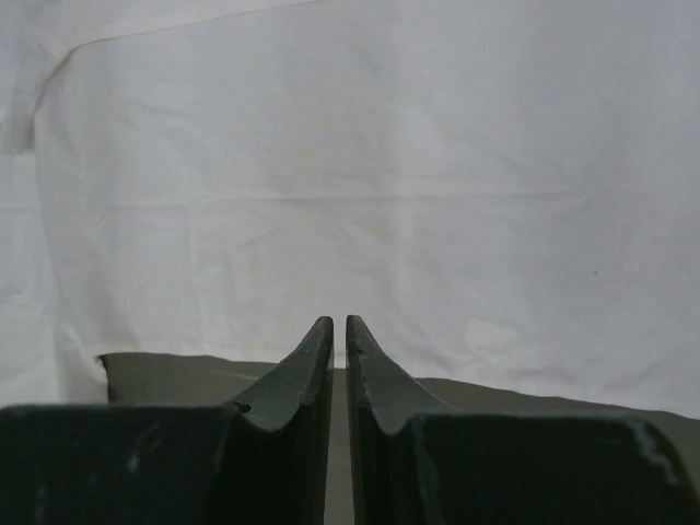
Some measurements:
1. If I'm looking through this camera, how far away is the surface at <343, 77>, in millimeters? Number only.
255
2. quick check: the surface at <95, 300> or the surface at <661, 420> closer to cam?
surface at <661, 420>
3. Can you tell if the cloth at <361, 164> is closer to the camera than the surface at <217, 362>? True or false?
true
4. Which is closer to the camera if you compare the surface at <251, 246> and the surface at <490, 287>?
surface at <490, 287>
